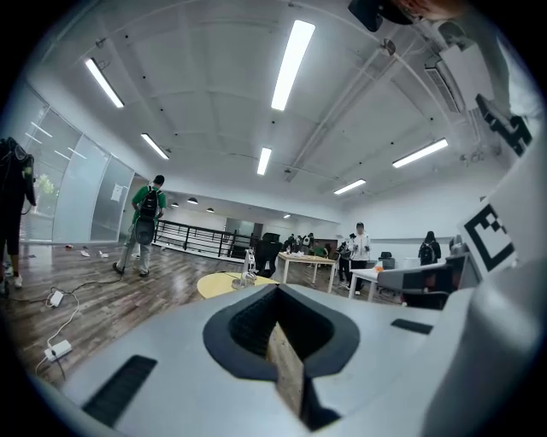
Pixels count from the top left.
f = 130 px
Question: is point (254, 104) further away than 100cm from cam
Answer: yep

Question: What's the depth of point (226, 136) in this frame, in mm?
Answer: 3272mm

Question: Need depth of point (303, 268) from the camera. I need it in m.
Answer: 5.056m

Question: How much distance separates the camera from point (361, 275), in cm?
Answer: 147.6cm

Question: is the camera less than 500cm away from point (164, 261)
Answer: yep

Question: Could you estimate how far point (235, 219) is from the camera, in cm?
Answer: 560.8cm

